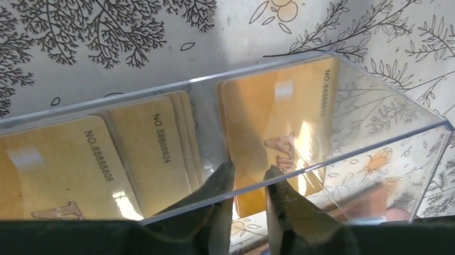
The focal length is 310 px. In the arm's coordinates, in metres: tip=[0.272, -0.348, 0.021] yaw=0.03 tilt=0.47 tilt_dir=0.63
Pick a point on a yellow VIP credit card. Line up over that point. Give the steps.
Yellow VIP credit card: at (43, 173)
Spot straight below the gripper: (246, 168)
Error right in the image: about -0.080 m
Error up in the image: about 0.021 m
Image right, in the arm's axes = (cos(yaw), sin(yaw)) = (cos(0.03), sin(0.03)) = (1.000, 0.030)
Image up, in the arm's axes = (-sin(yaw), cos(yaw)) = (-0.030, 1.000)
Move = error right * image right + error up * image up = -0.080 * (1.000, 0.030) + 0.021 * (-0.030, 1.000) = (-0.081, 0.019) m
Target = tip + move = (0.272, -0.348) + (-0.081, 0.019) = (0.191, -0.329) m
Length of the move = sqrt((-0.081)^2 + 0.019^2) = 0.083 m
Lined up before moving (within 0.02 m)? 0.083 >= 0.02, so no
